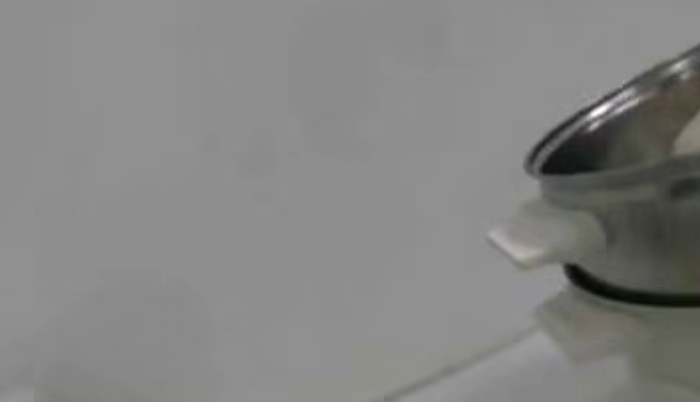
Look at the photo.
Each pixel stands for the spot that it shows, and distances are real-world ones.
Question: Next, the distance between point (118, 96) and point (156, 203). Use a full sentence.
Answer: The segment joining point (118, 96) and point (156, 203) has a length of 11.3 centimetres.

Question: Next, the distance between point (587, 323) and point (166, 301). Use a full sentence.
Answer: The segment joining point (587, 323) and point (166, 301) has a length of 45.3 centimetres.

Question: Next, the distance between point (76, 217) and point (40, 321). Use a full sentence.
Answer: The segment joining point (76, 217) and point (40, 321) has a length of 12.3 centimetres.

Question: From where this photo was taken, how far away is point (587, 323)? Use a full sentence.
Answer: Point (587, 323) lies at roughly 37.0 centimetres from the camera.

Question: If I'm looking through this camera, how far away is point (166, 301)? Use a full sentence.
Answer: The estimated depth of point (166, 301) from the camera is 67.9 centimetres.

Question: what depth is point (118, 96) at
Use a full sentence.
Answer: Measured from the camera, point (118, 96) is 65.4 centimetres away.

Question: How far away from the viewer does point (76, 217) sit? Use a full sentence.
Answer: Point (76, 217) is at a depth of 66.5 centimetres.

